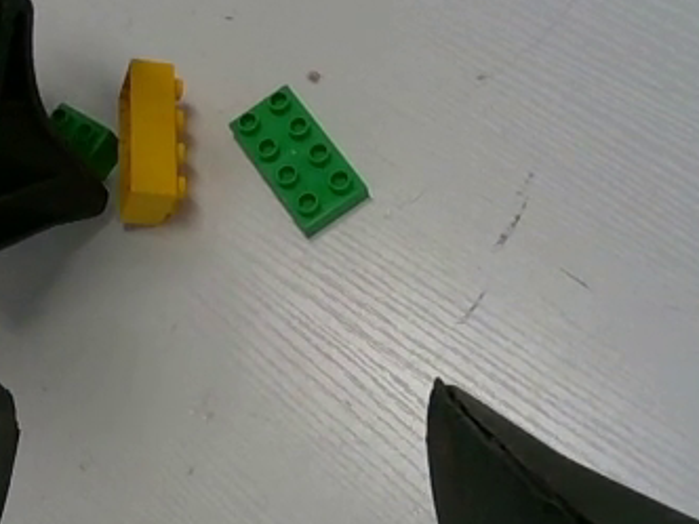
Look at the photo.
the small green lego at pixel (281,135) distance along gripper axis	20.1 cm
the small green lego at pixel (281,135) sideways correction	right: 1.6 cm
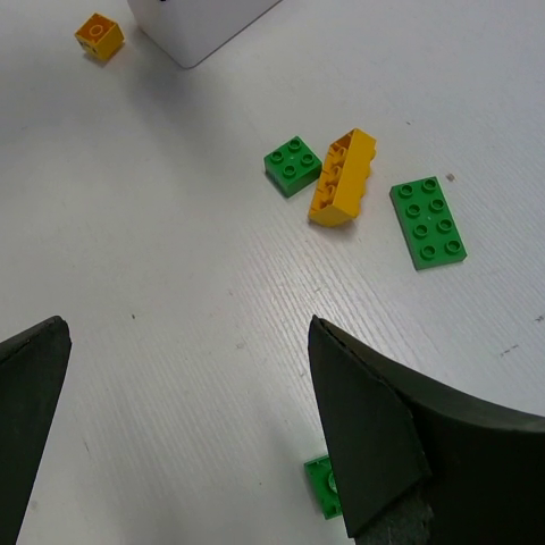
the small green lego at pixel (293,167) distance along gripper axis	19.0 cm
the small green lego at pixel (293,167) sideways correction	right: 6.9 cm
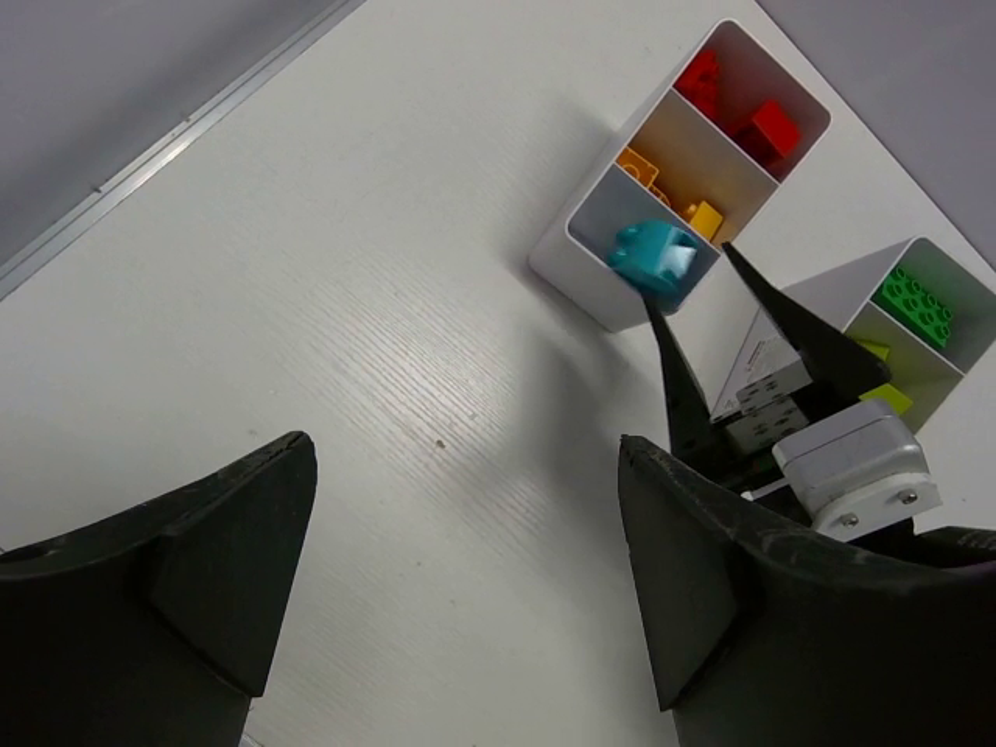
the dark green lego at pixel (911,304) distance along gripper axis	21.5 cm
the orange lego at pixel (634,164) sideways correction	right: 10.4 cm
